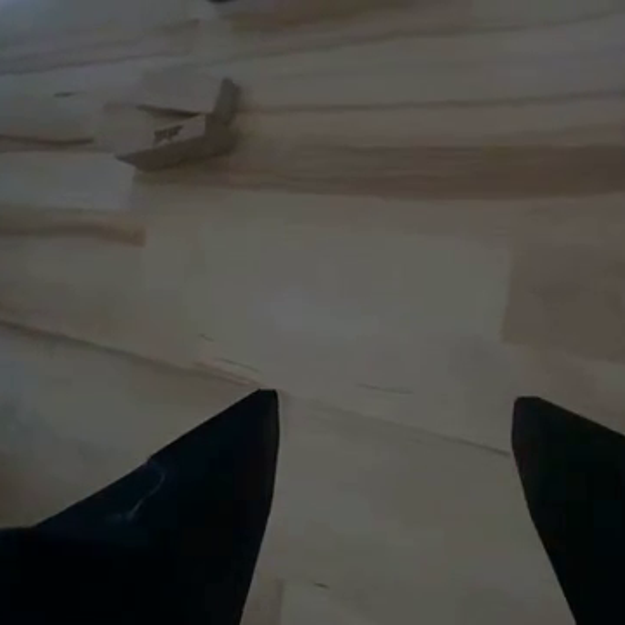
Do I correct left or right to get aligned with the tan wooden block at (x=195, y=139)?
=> Left, that's it.
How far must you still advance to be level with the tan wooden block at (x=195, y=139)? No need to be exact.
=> 26cm or so.
